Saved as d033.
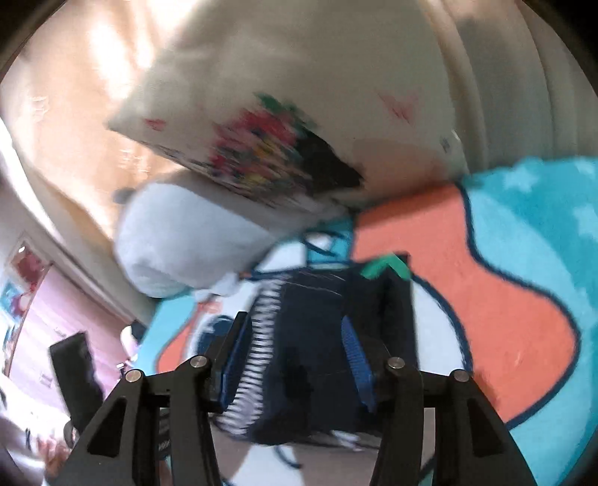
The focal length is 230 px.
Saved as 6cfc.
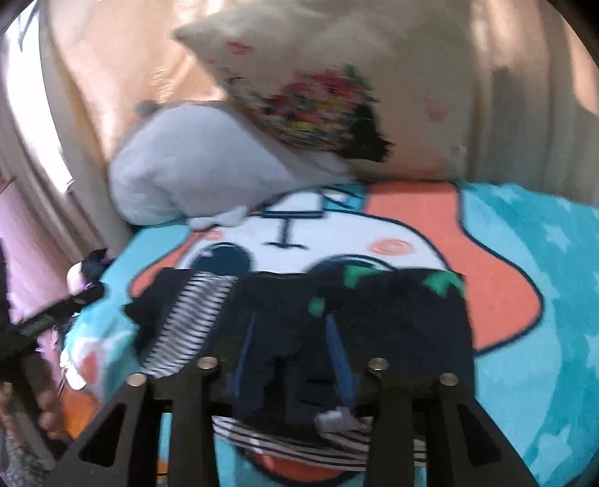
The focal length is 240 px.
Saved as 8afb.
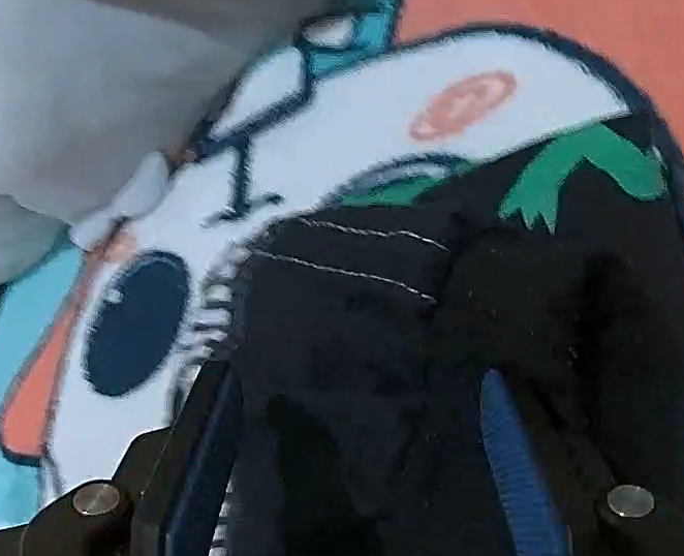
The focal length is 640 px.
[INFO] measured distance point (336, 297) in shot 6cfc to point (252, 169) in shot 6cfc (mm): 213
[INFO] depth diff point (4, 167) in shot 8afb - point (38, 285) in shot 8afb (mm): -97
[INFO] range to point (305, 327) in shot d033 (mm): 152
